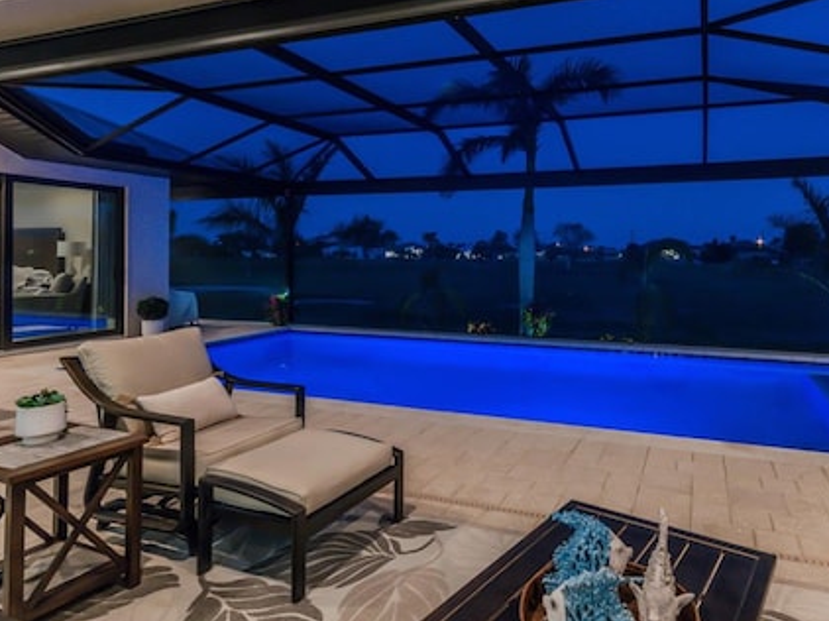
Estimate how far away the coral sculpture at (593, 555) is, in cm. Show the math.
Edge pixels: (552, 553), (631, 552)
Physical span ≈ 20.6 cm
Apparent span = √((631 − 552)² + (553 − 552)²) = 79 px
Focal length ≈ 610 px
Depth = focal length × physical span ÷ apparent span = 610 × 20.6 ÷ 79 = 159.1 cm
